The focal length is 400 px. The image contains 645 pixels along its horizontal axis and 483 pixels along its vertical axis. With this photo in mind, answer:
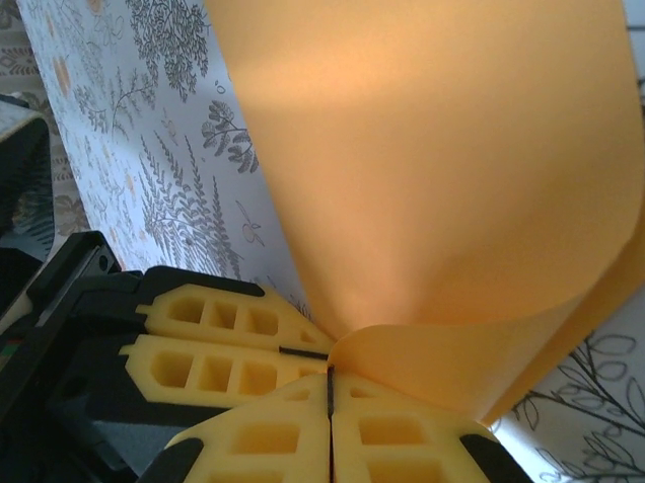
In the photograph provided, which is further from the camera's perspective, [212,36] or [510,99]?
[212,36]

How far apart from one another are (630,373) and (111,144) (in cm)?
33.4

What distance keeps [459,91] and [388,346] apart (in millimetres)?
50

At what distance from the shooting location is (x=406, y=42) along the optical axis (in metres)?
0.076

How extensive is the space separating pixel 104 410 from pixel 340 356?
0.190ft

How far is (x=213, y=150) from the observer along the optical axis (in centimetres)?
16.0

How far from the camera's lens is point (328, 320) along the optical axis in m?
0.130

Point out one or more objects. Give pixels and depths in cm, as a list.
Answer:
- paper [434, 170]: 8.0 cm

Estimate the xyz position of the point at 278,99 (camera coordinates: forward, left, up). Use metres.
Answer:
(0.114, 0.013, 0.041)

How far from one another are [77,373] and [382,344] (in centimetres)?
7.9

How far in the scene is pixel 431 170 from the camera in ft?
0.265

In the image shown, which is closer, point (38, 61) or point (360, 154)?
point (360, 154)

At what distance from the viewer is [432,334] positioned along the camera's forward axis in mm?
72

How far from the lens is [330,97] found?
0.098 meters

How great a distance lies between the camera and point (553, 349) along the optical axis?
71 mm

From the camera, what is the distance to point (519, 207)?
0.068 metres

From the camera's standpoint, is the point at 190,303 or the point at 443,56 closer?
the point at 443,56

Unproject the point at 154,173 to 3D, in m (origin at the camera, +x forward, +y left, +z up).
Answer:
(0.237, 0.100, 0.041)
